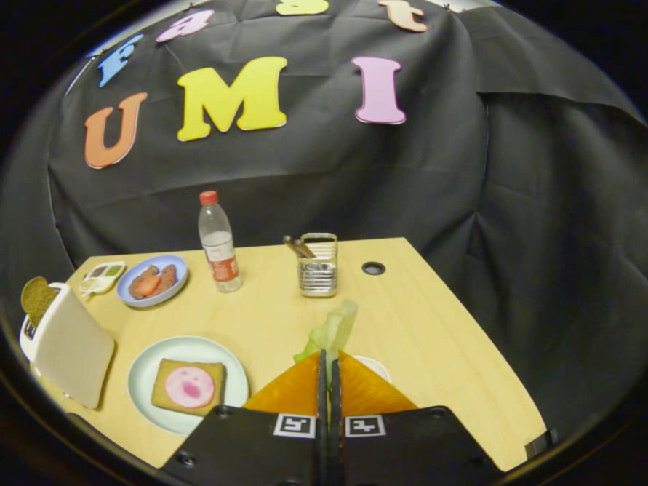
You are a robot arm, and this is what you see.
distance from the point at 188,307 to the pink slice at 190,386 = 23.1 cm.
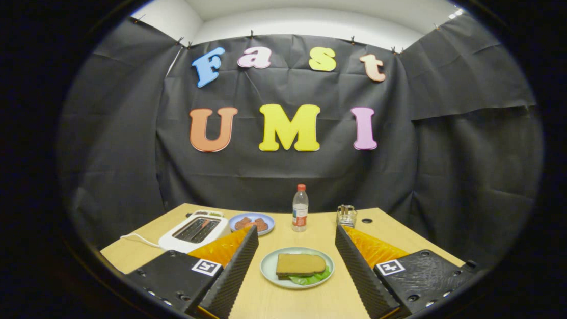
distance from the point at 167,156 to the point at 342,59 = 142.6 cm.
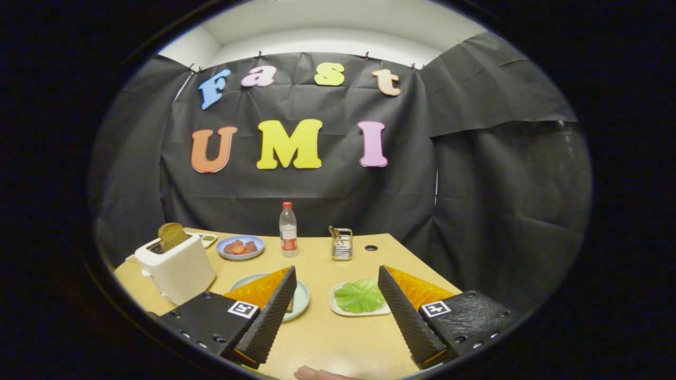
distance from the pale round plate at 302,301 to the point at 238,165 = 82.7 cm.
